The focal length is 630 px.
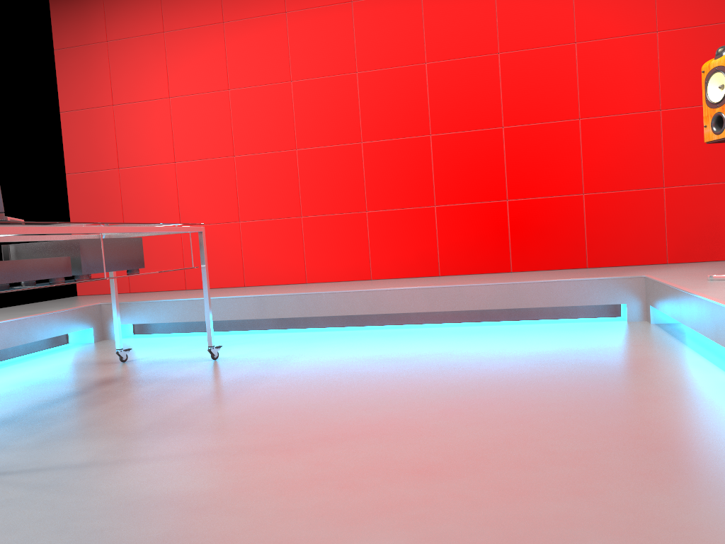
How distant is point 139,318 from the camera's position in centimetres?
416

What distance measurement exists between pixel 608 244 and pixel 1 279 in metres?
3.55

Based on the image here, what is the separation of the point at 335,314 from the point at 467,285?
0.82 meters

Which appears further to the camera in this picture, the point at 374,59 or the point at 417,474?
the point at 374,59

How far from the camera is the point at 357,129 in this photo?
14.9ft

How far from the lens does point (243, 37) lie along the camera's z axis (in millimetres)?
4698

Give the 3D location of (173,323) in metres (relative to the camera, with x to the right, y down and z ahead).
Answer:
(-1.30, 0.35, 4.32)

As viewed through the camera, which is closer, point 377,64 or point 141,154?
point 377,64

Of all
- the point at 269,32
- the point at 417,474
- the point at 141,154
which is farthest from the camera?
the point at 141,154

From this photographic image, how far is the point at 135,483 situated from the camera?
5.08 feet

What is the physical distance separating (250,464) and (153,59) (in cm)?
412

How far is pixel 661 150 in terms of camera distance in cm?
409

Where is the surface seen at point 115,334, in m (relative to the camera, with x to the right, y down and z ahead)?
(-1.28, 0.33, 3.27)

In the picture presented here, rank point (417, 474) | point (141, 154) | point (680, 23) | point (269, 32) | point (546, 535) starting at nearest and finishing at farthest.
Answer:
point (546, 535)
point (417, 474)
point (680, 23)
point (269, 32)
point (141, 154)

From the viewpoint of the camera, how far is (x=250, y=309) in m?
3.97

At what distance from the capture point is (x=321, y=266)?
15.3 feet

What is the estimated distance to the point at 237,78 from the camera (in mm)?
4728

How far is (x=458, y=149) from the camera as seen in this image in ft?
14.4

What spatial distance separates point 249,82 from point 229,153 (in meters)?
0.55

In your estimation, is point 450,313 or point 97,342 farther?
point 97,342

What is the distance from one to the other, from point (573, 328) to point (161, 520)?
102 inches

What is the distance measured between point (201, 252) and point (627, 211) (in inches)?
109

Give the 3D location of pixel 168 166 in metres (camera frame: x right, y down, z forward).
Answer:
(-1.52, -0.83, 4.91)
